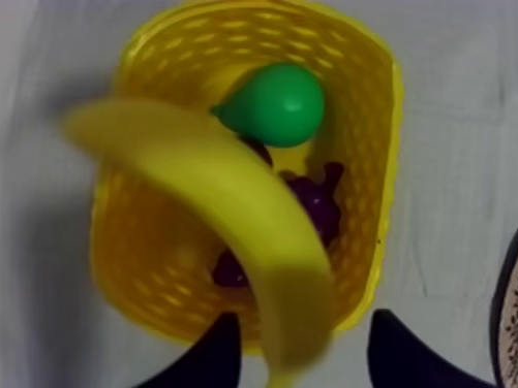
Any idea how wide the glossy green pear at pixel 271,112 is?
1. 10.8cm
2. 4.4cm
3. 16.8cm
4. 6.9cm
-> 4. 6.9cm
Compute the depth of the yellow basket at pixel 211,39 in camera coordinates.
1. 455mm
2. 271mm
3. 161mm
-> 2. 271mm
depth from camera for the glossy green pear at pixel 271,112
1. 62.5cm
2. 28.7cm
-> 2. 28.7cm
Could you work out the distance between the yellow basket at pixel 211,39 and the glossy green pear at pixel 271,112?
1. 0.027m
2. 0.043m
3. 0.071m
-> 3. 0.071m
